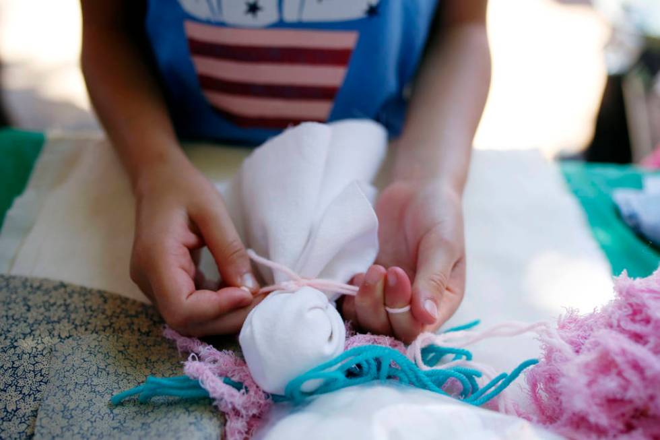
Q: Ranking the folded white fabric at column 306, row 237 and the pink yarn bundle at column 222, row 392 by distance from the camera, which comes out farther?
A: folded white fabric
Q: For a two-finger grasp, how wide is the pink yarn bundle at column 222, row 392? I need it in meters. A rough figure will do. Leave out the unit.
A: 0.02
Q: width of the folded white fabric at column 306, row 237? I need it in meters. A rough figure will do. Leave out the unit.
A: 0.08
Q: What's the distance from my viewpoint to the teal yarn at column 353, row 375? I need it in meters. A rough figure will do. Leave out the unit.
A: 0.38
